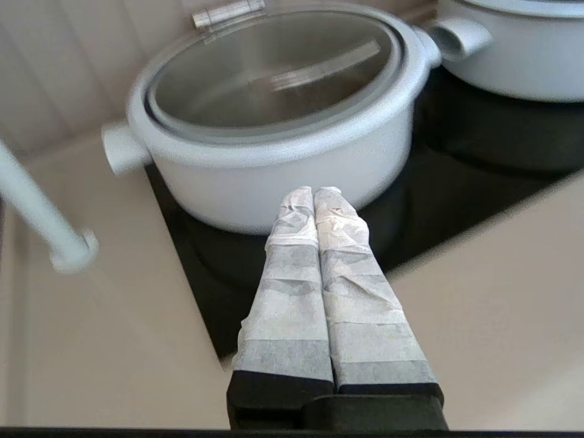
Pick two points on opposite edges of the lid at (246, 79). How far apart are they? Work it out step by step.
Physical span ≈ 27.9 cm
Endpoints: (148, 94), (401, 57)
Apparent span = √((401 - 148)² + (94 - 57)²) = 256 px
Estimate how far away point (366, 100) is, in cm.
36.2
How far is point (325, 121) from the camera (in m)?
0.351
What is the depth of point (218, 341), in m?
0.360
